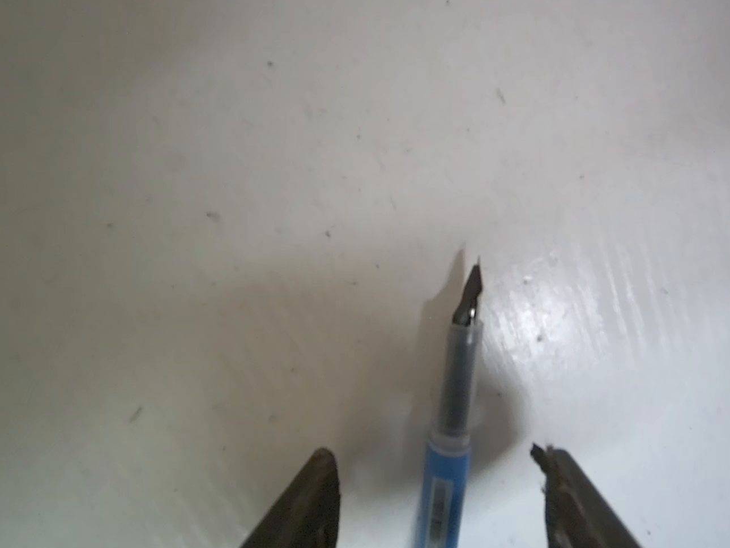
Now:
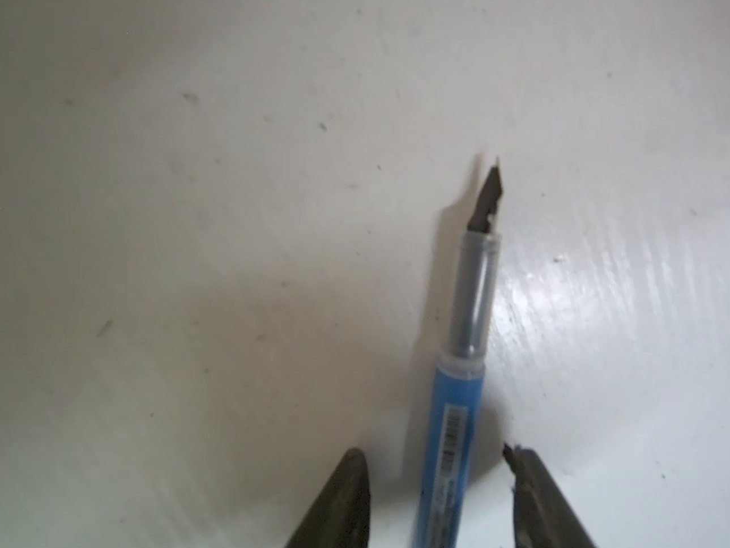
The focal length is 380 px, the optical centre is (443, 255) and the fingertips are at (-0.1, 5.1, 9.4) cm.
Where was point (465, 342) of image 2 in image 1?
[454, 424]
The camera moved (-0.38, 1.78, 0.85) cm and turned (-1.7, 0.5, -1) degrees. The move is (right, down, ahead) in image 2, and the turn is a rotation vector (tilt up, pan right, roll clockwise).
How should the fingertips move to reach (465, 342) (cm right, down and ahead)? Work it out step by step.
In image 1: (454, 424)
Lens distortion: small, but non-square pixels can throw off triangulation
Depth ~ 9.4 cm
Right of the camera ~ 0.6 cm
Down from the camera ~ 2.0 cm
From the fingertips = (right, down, depth) - fingertips = (0.6, 2.0, 9.4) - (-0.1, 5.1, 9.4) = (0.7, -3.1, 0.0) cm
Would closing now pinch that exact spot? no
